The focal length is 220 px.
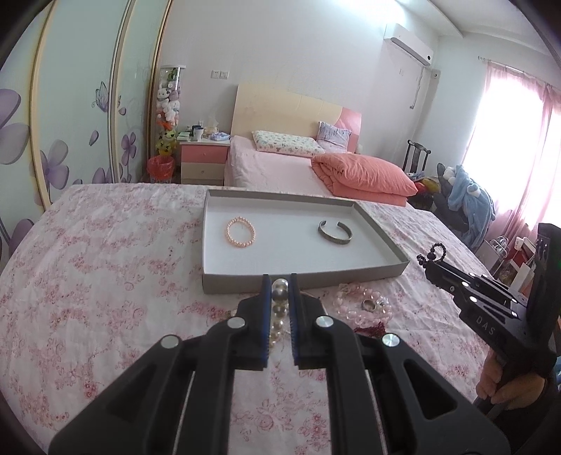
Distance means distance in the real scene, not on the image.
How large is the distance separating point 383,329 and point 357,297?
0.063 meters

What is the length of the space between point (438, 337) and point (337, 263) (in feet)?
0.697

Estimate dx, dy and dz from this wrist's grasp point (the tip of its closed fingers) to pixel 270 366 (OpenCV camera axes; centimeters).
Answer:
(-0.9, 10.1, 5.0)

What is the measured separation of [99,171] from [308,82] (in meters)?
2.109

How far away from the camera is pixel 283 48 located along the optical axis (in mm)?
1629

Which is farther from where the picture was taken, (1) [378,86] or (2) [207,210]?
(1) [378,86]

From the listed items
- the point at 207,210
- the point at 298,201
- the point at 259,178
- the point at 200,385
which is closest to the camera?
the point at 200,385

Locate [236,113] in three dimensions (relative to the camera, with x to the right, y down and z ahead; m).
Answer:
(-0.427, -1.135, 1.891)

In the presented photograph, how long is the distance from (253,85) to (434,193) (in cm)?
216.5

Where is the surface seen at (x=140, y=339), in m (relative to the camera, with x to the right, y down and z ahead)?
(-0.142, 0.113, 0.163)

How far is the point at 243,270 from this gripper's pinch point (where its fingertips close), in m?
0.157

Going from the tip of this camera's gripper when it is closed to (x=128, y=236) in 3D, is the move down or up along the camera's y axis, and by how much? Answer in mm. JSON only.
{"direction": "up", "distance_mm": 23}

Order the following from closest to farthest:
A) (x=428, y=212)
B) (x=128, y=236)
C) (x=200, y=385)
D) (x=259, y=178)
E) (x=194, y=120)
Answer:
(x=200, y=385), (x=128, y=236), (x=428, y=212), (x=259, y=178), (x=194, y=120)

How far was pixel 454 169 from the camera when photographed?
1612 millimetres

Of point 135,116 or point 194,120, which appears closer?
point 135,116

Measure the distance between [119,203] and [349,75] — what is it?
8.523 feet

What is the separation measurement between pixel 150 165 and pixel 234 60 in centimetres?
130.0

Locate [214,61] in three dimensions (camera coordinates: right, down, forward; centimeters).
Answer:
(-63.2, -163.2, 155.6)

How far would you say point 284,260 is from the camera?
0.313 meters

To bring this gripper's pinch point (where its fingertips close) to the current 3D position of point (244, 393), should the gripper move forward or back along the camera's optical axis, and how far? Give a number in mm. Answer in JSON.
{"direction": "forward", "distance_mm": 21}

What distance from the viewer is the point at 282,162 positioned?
64.72 inches

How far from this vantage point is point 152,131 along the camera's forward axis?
5.638 ft

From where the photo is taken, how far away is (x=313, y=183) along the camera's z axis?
4.741 ft

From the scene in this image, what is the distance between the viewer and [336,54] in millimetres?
1746

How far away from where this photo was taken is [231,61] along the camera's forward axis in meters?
1.603

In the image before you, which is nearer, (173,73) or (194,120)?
(173,73)

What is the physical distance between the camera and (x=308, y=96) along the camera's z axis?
1.995 meters
